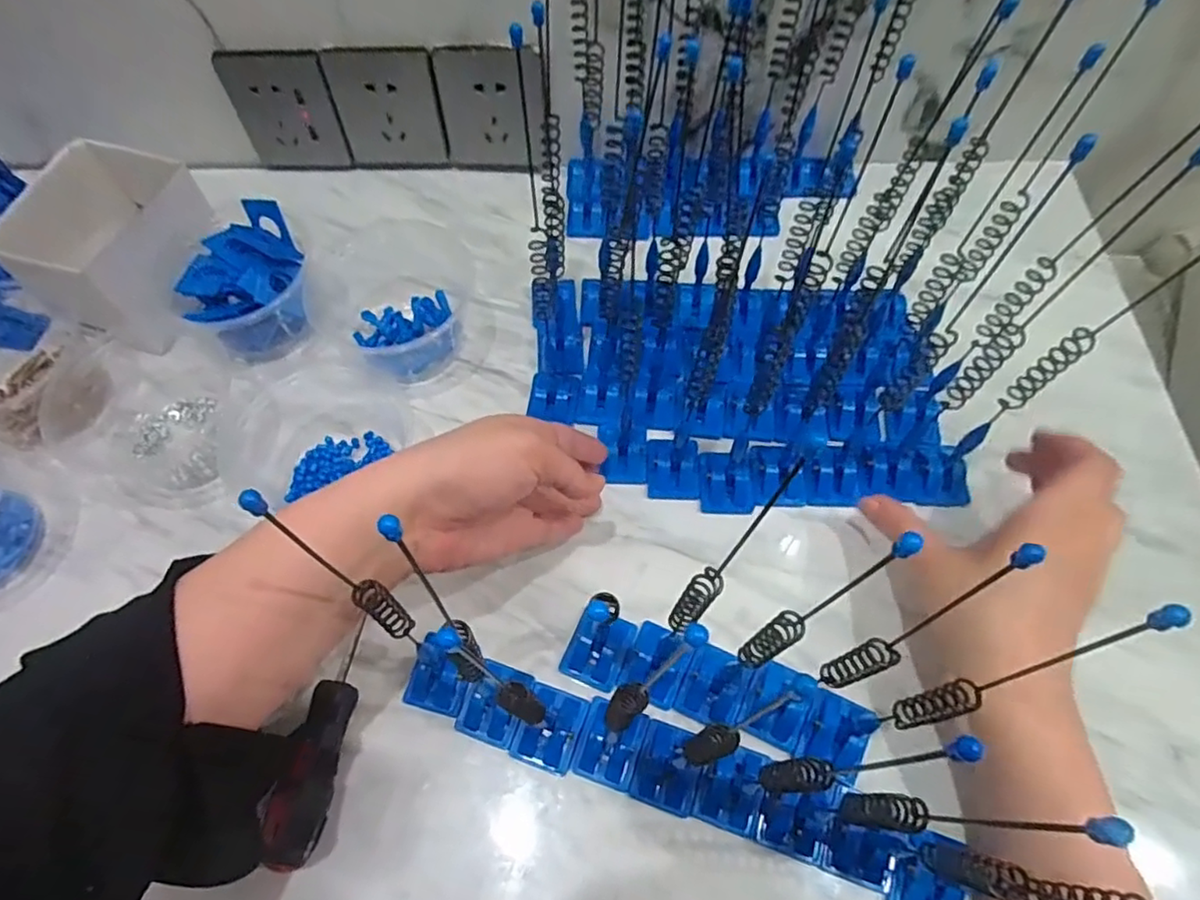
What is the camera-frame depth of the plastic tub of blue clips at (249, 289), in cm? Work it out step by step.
Edges: (245, 199), (246, 360)
True size across the line of sight ≈ 12.0 cm
Size in the image = √((246 − 245)² + (360 − 199)²) = 161 px
Focal length ≈ 620 px
Depth = focal length × true size ÷ size in the image = 620 × 12.0 ÷ 161 = 46.2 cm
